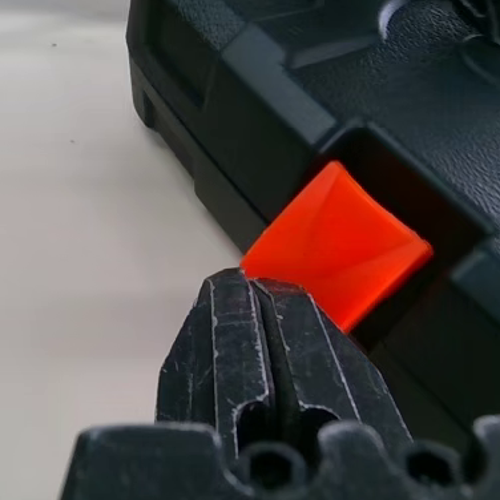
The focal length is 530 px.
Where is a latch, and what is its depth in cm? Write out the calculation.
Location: (338, 242)
Endpoints: (283, 210), (382, 300)
Span in pixels = sqrt((382 - 283)^2 + (300 - 210)^2) = 134 px
Real span: about 2.8 cm
Distance = focal length * real span / span in pixels = 530 * 2.8 / 134 = 11.1 cm
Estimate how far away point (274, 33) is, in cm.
13.1
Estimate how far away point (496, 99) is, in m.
0.123
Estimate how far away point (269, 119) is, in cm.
12.2
